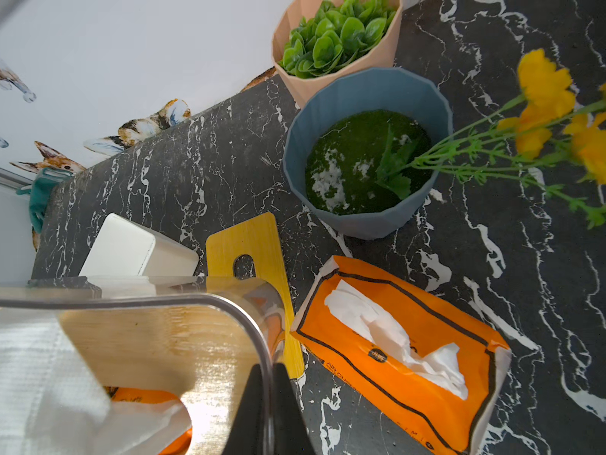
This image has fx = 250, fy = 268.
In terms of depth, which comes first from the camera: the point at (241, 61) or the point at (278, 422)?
point at (278, 422)
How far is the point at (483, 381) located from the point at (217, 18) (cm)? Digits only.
52.9
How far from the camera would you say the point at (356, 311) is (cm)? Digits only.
22.2
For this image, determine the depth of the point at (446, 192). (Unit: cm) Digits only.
31.7
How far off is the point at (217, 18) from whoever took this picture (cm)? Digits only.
39.5
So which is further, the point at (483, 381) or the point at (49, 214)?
point at (49, 214)
